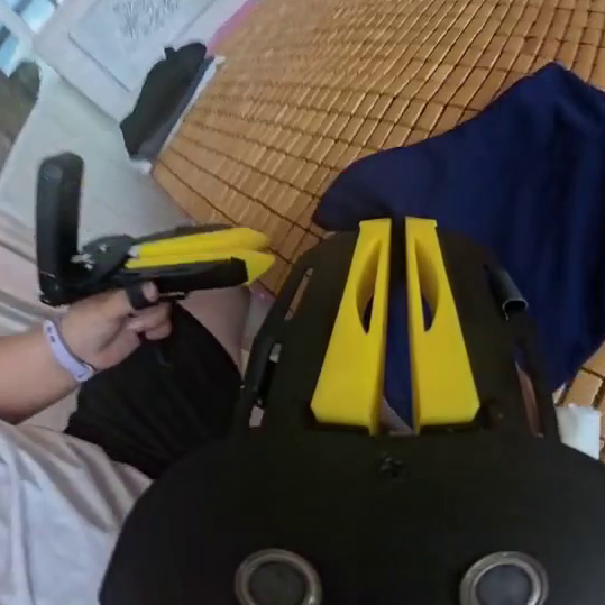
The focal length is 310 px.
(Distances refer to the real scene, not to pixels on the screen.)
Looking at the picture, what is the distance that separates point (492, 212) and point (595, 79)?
21.0 centimetres

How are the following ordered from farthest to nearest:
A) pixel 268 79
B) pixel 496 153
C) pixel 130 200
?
pixel 130 200, pixel 268 79, pixel 496 153

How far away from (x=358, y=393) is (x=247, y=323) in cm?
43.4

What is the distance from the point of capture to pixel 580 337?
0.165 metres

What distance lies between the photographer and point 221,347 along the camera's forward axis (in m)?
0.421

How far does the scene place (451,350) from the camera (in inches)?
2.69

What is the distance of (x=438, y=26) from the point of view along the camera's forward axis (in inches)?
12.13

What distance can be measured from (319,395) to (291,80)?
575mm

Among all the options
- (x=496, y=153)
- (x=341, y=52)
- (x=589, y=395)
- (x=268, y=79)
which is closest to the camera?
(x=589, y=395)

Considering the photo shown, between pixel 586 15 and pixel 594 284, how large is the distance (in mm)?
380

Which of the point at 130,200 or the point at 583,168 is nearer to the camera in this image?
the point at 583,168

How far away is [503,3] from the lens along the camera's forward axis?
24.7cm

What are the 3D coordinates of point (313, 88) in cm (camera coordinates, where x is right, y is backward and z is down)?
(0.1, -42.7, -33.4)

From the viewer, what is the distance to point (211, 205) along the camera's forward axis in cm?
49.8

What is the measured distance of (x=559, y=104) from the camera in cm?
17.7

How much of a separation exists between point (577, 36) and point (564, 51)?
1.60 inches

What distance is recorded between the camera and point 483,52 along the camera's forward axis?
0.257 m

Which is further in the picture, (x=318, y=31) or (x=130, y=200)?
(x=130, y=200)

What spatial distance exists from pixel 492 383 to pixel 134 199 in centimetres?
140.1

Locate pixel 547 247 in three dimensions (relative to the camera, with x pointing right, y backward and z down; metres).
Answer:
(0.182, -0.185, -0.033)

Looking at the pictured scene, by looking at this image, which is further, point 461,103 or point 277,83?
point 277,83

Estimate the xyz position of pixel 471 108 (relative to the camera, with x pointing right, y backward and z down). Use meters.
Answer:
(0.173, -0.253, -0.202)

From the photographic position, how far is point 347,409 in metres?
0.067
